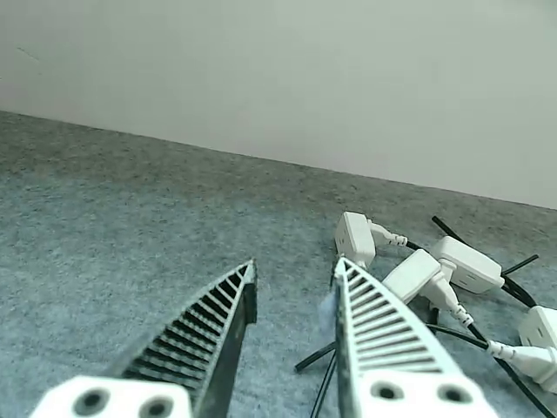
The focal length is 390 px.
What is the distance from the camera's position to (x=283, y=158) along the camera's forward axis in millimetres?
498

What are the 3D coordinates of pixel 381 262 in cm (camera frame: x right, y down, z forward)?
(9.1, 4.5, 35.1)

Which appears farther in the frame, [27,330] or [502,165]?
[502,165]

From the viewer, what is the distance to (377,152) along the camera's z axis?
477mm

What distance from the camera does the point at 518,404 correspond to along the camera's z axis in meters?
0.240

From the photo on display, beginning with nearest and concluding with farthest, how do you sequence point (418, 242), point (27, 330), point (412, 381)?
point (412, 381) < point (27, 330) < point (418, 242)

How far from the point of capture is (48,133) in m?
0.524

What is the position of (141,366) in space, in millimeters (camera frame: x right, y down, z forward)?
(-30, 33, 85)

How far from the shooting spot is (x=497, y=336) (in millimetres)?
286

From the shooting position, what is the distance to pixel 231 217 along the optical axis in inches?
15.37

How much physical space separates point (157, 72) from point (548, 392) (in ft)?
1.541

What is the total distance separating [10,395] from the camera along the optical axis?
0.217m

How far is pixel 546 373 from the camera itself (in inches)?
9.75

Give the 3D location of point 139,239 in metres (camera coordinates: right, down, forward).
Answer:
(-0.123, 0.025, 0.346)

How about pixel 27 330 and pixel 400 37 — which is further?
pixel 400 37

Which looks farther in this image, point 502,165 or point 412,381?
point 502,165

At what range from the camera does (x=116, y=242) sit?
0.340 meters

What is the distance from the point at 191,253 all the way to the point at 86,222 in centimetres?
10.7

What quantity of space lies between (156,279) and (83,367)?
0.083 m

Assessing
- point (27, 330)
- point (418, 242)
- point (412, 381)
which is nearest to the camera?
point (412, 381)

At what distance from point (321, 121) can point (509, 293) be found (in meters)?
0.264

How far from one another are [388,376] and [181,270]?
0.855ft

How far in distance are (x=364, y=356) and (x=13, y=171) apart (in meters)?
0.467
